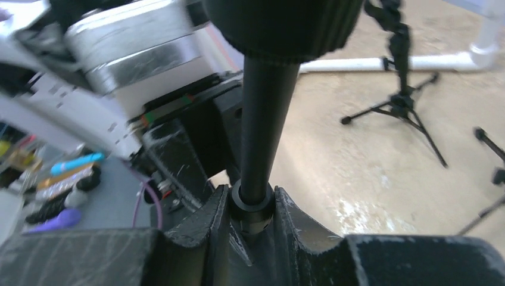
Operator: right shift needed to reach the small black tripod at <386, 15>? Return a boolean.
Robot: true
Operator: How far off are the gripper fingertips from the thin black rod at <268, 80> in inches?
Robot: 3.9 inches from the fingertips.
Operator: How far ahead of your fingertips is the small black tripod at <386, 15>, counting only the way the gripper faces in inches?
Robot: That'd be 10.0 inches.
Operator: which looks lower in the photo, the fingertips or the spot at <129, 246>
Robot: The spot at <129, 246> is lower in the photo.
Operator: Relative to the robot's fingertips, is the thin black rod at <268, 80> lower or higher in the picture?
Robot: The thin black rod at <268, 80> is higher in the picture.
